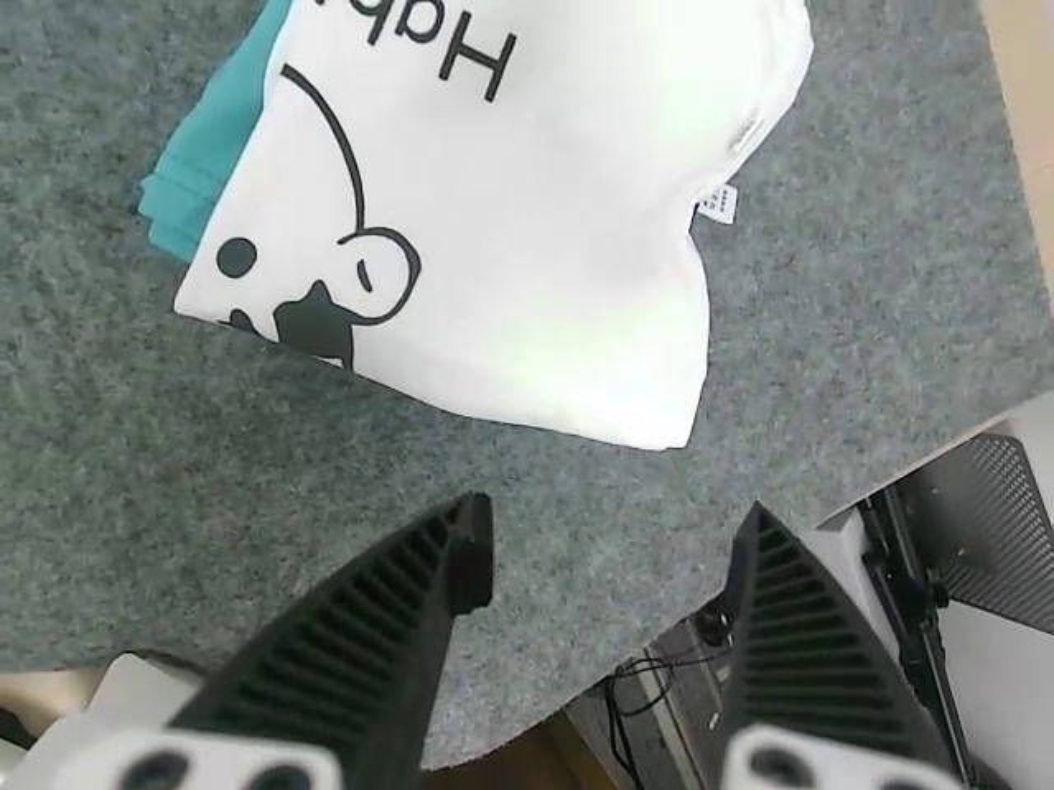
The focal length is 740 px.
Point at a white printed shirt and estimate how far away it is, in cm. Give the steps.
Pixel: (527, 214)
Edge pixels: (266, 91), (687, 225)
Apparent span = √((687 - 266)² + (225 - 91)²) = 442 px
Actual span ≈ 12.2 cm
Distance from the camera = focal length · actual span / apparent span = 740 · 12.2 / 442 = 20.4 cm
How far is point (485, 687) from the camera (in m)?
0.26
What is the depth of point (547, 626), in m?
0.27
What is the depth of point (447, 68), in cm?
20.3
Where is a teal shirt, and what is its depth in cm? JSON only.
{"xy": [190, 165], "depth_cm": 20.9}
